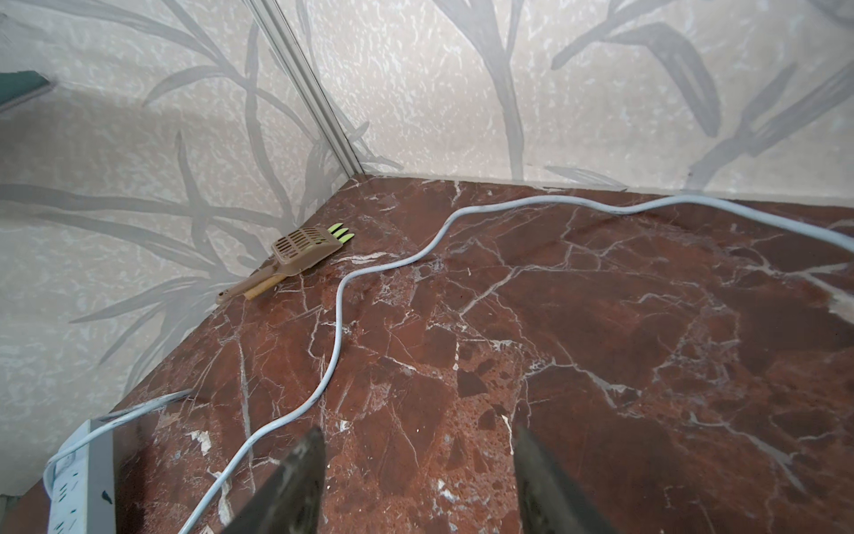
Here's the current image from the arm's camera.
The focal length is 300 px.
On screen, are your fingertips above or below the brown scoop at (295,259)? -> Below
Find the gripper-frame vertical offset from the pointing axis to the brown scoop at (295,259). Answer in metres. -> Down by 0.102 m
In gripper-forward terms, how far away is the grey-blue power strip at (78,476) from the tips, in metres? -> 0.125 m
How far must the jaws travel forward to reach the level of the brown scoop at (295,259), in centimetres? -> 34.7 cm
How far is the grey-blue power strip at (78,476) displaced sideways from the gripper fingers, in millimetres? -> Left by 360 mm
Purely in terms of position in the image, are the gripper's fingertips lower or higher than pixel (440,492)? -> Higher
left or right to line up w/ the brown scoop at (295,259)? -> Left
